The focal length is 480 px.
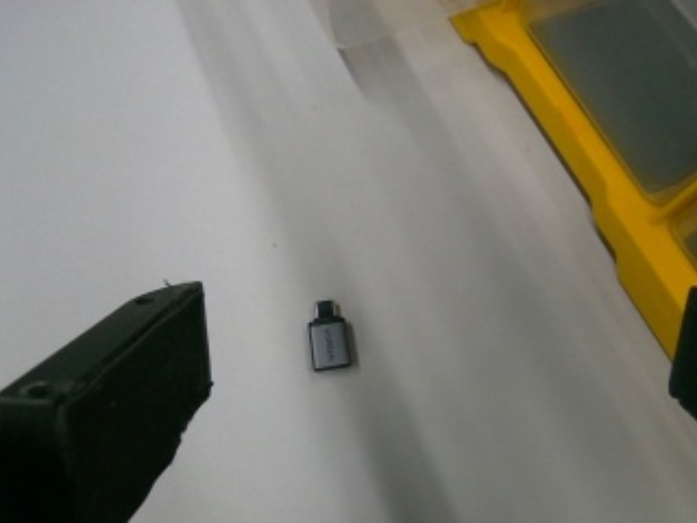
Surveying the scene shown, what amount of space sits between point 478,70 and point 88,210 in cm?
19.3

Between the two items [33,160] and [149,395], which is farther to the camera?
[33,160]

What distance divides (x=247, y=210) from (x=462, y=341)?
0.106m

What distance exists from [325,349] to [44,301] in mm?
113

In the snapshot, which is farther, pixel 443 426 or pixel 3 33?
pixel 3 33

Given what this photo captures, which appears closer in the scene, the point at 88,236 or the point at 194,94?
the point at 88,236

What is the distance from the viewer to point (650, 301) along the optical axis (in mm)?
177

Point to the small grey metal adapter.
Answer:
(329,338)

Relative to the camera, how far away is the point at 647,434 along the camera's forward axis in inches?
6.63

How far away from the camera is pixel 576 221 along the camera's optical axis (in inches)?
7.99

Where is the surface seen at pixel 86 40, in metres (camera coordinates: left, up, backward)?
(0.130, 0.110, -0.246)

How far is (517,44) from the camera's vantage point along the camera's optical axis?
0.696 ft

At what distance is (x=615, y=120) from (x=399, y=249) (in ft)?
0.333

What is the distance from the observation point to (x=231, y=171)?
21.6cm

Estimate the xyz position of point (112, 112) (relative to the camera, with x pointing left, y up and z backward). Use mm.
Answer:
(109, 69, -230)

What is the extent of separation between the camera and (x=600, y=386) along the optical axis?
0.576 feet

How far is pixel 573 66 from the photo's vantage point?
0.630 ft

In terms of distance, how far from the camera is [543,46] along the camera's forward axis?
206mm
